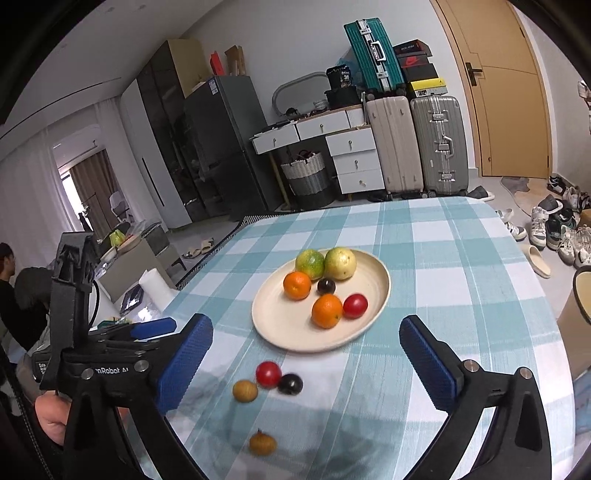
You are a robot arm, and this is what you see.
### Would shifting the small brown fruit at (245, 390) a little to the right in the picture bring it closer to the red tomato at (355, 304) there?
Yes

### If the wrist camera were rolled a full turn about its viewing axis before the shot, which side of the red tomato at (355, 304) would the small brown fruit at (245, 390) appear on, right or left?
Left

